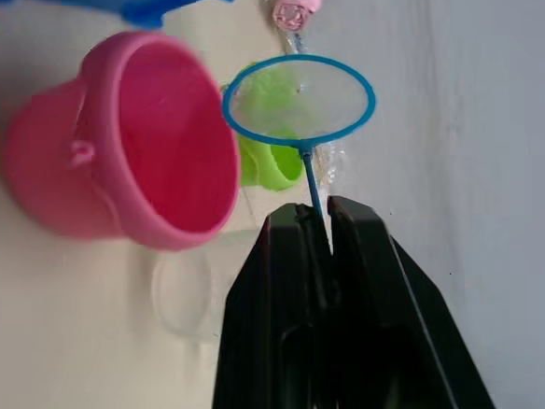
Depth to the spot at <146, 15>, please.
29.4 cm
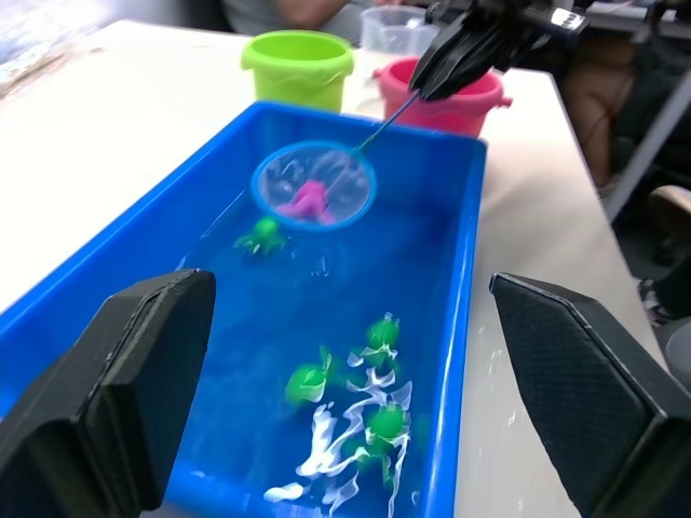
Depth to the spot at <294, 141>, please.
36.2 cm
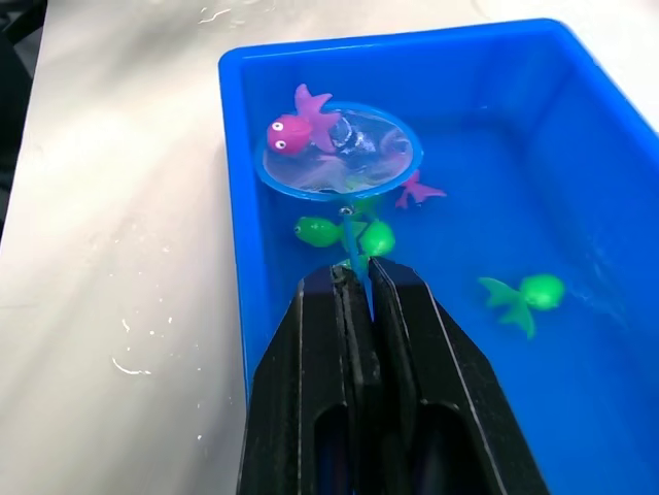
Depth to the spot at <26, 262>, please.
24.7 cm
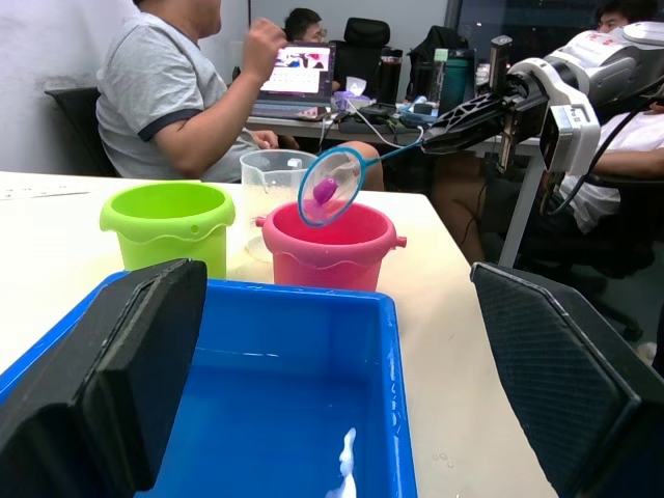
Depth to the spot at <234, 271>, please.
46.7 cm
